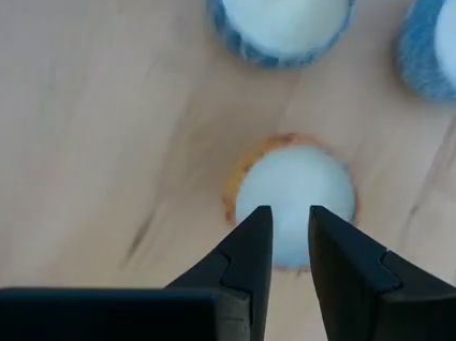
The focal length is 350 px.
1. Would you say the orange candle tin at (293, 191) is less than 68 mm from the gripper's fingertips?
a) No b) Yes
b)
